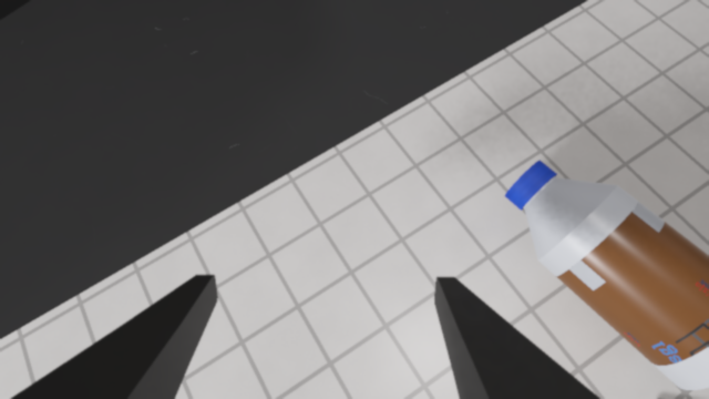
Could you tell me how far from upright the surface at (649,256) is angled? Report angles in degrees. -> 79
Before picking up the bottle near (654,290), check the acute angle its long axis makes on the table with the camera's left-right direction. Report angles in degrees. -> 49
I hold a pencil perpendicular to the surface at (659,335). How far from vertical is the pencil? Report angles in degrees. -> 61
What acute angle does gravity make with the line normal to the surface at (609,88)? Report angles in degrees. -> 0
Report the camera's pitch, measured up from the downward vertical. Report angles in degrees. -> 24
